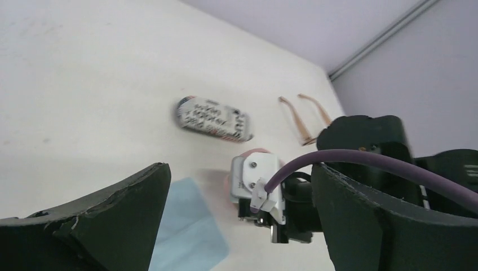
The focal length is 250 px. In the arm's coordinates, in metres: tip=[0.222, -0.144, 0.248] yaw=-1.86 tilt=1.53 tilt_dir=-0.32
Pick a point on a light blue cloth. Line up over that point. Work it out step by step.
Light blue cloth: at (191, 248)
Spot straight below the gripper: (141, 247)
Offset right in the picture ≈ 0.069 m
Offset up in the picture ≈ 0.008 m
Picture right, in the arm's axes = (cos(yaw), sin(yaw)) = (cos(-1.86), sin(-1.86)) = (-0.285, -0.958)
Picture up, in the arm's axes = (-sin(yaw), cos(yaw)) = (0.958, -0.285)
Move = offset right × picture right + offset up × picture up = 0.069 × (-0.285, -0.958) + 0.008 × (0.958, -0.285) = (-0.012, -0.068) m
Goal = tip + move = (0.222, -0.144) + (-0.012, -0.068) = (0.210, -0.212) m
Distance to move = √((-0.012)² + (-0.068)²) = 0.069 m
Lined up already (within 0.02 m)? 0.069 ≥ 0.02, so no
